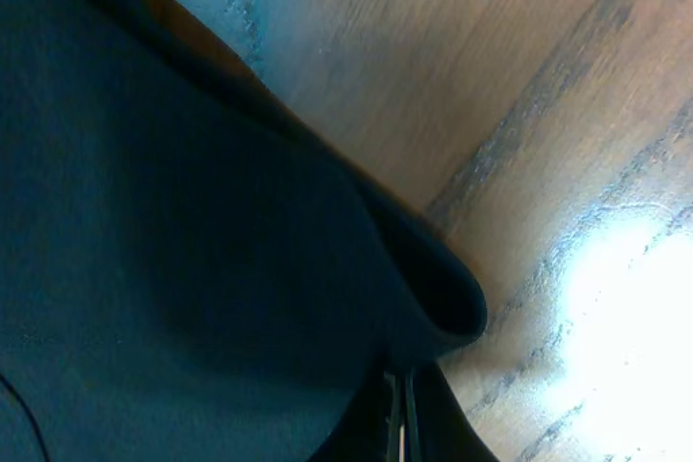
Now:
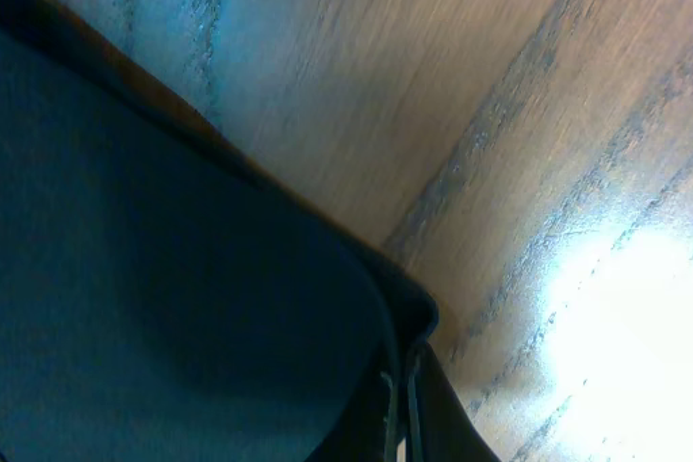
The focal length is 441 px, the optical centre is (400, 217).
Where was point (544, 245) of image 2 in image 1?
[597, 218]
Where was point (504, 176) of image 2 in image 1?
[561, 142]
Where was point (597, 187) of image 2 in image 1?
[660, 159]
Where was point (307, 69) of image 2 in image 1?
[359, 15]
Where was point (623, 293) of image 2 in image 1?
[676, 273]
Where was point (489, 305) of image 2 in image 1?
[533, 278]
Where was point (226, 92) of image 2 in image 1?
[271, 36]
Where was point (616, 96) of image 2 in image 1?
[692, 61]
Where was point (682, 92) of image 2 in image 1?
out of view
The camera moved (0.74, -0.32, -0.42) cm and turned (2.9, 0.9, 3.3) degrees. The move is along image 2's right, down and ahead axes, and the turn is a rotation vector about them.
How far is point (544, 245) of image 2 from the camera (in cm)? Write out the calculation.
In image 1: (597, 218)
Lens distortion: small
Without the rotation = (597, 218) rotated by (-2.9, -0.9, -3.3) degrees = (589, 229)
Shift in x = 589 - 544 = 45 px
Pixels from centre = 589 - 400 = 189 px
Depth = (focal length × move right - pixels from centre × move ahead) / shift = (441 × 0.74 - 189 × (-0.42)) / 45 = (326.34 - (-79.38)) / 45 = 405.72 / 45 = 9.0 cm
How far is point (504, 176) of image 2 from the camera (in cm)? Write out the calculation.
In image 1: (561, 142)
Lens distortion: small
Without the rotation = (561, 142) rotated by (-2.9, -0.9, -3.3) degrees = (548, 156)
Shift in x = 548 - 504 = 44 px
Pixels from centre = 548 - 400 = 148 px
Depth = (focal length × move right - pixels from centre × move ahead) / shift = (441 × 0.74 - 148 × (-0.42)) / 44 = (326.34 - (-62.16)) / 44 = 388.5 / 44 = 8.8 cm
